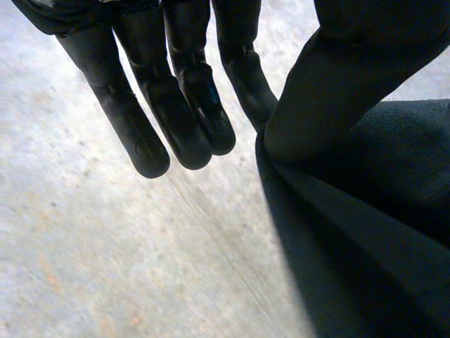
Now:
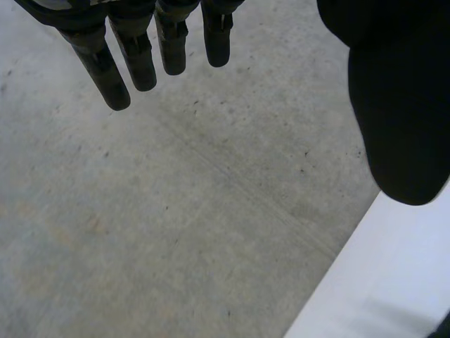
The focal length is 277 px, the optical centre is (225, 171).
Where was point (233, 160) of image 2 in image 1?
[266, 287]
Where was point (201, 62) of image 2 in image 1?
[255, 189]
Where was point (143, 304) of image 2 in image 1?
out of view
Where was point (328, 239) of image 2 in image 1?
out of view
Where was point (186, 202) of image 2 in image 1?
[219, 319]
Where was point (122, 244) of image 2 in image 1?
out of view
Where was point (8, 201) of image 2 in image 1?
[66, 281]
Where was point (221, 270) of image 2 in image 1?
out of view
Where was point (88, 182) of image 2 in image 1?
[140, 279]
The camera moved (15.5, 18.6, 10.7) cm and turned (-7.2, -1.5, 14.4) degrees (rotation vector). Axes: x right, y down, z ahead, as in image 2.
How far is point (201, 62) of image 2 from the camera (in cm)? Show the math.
Same point in image 1: (255, 189)
Lens distortion: small
Without the rotation = (255, 189) rotated by (7.2, 1.5, -14.4) degrees = (262, 146)
Disparity in y = 146 - 62 = 84 px
Pixels from centre = 146 - 171 = -25 px
Depth = (focal length · move down - pixels from centre · move ahead) / disparity = (277 · 18.6 - (-25) · 10.7) / 84 = (5152.2 - (-267.5)) / 84 = 5419.7 / 84 = 64.5 cm
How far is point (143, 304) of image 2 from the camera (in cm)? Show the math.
Same point in image 1: out of view, so can't triangulate
Estimated depth ≈ 50.3 cm
